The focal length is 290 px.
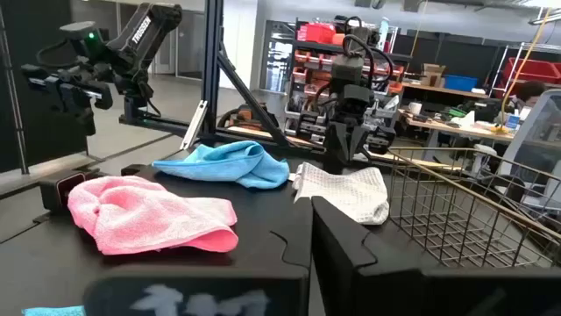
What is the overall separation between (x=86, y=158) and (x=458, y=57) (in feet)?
15.753

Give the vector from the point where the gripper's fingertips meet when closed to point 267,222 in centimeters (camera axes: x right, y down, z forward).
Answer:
(-3.1, 7.9, 33.5)

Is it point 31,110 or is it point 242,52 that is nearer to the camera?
point 31,110

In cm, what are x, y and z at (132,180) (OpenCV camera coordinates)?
(-23.9, 3.3, 45.6)

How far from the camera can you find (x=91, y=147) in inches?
107.28

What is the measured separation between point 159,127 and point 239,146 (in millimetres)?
363

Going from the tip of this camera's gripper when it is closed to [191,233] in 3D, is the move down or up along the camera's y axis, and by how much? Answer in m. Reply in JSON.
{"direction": "down", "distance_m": 0.073}

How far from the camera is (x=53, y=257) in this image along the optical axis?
31.3 cm

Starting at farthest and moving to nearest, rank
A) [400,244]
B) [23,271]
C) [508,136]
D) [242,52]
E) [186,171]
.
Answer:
[242,52] → [508,136] → [186,171] → [400,244] → [23,271]

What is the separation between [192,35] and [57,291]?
18.132 ft

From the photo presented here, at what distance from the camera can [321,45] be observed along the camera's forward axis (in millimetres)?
2324

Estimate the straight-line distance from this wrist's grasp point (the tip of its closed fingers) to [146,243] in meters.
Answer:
0.288

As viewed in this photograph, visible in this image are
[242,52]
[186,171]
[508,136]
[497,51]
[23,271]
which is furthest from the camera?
[242,52]

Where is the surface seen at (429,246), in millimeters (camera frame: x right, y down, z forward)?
(232, 135, 440)

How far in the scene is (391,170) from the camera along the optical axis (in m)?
0.721

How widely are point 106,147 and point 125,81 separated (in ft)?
7.938

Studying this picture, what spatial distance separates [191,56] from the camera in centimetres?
514.1

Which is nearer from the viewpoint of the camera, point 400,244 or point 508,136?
point 400,244

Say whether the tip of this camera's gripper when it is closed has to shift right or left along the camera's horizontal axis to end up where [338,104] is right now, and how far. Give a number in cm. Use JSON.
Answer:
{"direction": "right", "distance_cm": 9.9}

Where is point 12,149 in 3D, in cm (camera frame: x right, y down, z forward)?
(-194.6, -7.4, 204.0)

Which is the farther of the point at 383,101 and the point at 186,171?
the point at 383,101

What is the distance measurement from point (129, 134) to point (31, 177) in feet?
3.926

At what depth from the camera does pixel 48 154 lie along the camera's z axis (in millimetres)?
2286

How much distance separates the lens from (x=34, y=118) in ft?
7.023

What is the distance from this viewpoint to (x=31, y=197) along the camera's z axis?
75.64 inches

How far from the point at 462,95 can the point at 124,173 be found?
14.153 ft

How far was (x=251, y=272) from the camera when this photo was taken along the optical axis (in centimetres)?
3.5
